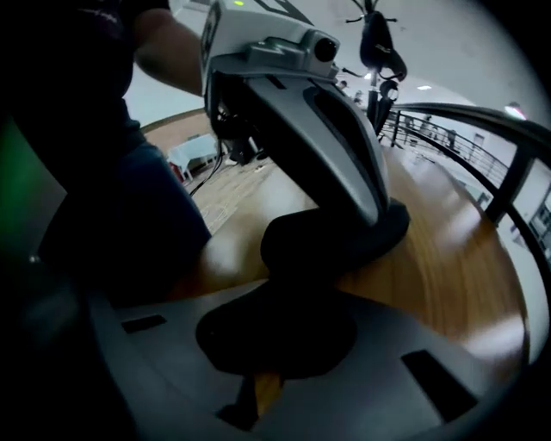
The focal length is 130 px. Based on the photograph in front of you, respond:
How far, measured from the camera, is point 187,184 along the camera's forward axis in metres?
2.37

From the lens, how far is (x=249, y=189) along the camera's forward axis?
1.82m

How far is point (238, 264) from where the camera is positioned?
0.471 ft

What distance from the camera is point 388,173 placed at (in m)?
0.26

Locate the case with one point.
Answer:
(345, 237)

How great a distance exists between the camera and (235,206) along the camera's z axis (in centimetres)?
154.0

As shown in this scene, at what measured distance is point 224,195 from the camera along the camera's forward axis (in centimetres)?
178.9

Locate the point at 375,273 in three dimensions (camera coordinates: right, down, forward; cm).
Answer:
(9.1, 5.5, 10.0)

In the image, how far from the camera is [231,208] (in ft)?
4.95

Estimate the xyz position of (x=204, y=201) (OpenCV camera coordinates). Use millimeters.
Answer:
(-1094, -201, 1737)

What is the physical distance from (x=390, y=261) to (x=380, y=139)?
1347 millimetres

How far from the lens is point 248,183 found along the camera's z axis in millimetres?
1949
